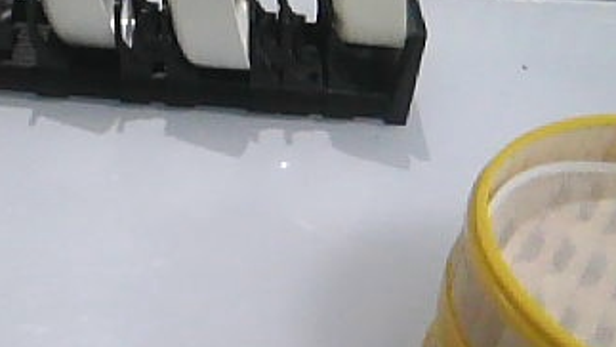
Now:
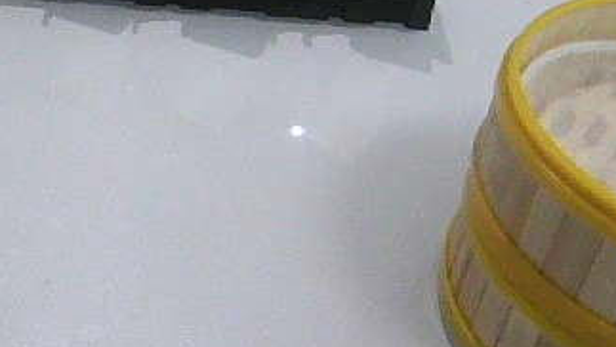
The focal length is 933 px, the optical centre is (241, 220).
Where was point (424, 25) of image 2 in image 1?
[402, 121]
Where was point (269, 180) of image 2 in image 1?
[251, 286]
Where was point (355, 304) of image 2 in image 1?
out of view
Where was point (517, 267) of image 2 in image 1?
out of view
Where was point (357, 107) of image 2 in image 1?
[337, 207]
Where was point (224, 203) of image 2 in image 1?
[206, 311]
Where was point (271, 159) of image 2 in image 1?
[253, 264]
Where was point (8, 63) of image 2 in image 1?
out of view
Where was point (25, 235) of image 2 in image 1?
out of view
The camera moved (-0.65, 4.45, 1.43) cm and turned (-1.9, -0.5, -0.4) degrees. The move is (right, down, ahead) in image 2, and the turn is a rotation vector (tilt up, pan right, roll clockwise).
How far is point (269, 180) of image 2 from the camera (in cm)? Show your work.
In image 1: (251, 286)
Lens distortion: small
Without the rotation = (251, 286) rotated by (1.9, 0.5, 0.4) degrees = (259, 255)
Parallax in y = 255 - 180 = 75 px
Pixels from centre = 255 - 220 = 35 px
Depth = (focal length * move down - pixels from centre * move ahead) / parallax = (933 * 4.45 - 35 * 1.43) / 75 = (4151.85 - 50.05) / 75 = 4101.8 / 75 = 54.7 cm
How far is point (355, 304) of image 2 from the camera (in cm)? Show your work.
In image 1: out of view, so can't triangulate
Estimated depth: about 47.7 cm
